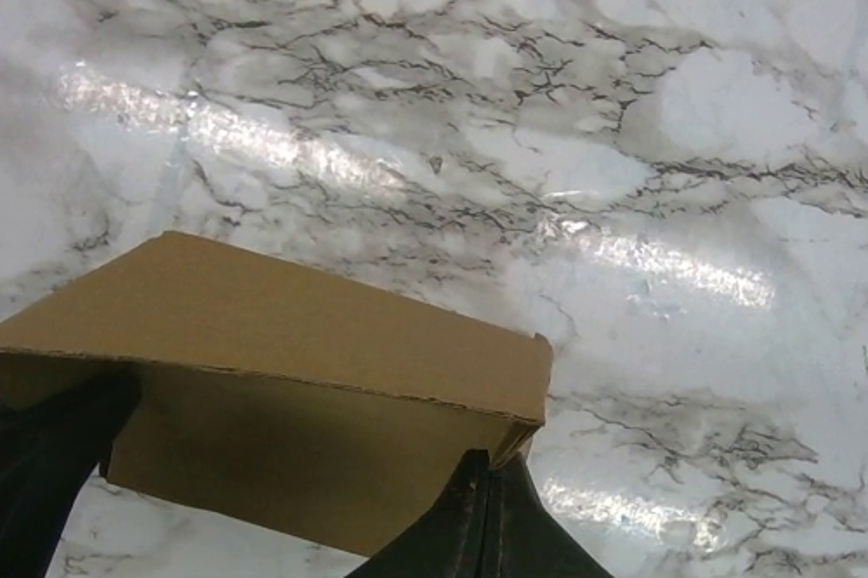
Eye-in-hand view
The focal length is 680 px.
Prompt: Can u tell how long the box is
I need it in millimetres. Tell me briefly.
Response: The true length of the box, not its pixel size, is 101 mm.

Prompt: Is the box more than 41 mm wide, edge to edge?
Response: yes

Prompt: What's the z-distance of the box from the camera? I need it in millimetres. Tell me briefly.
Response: The box sits 172 mm from the camera.

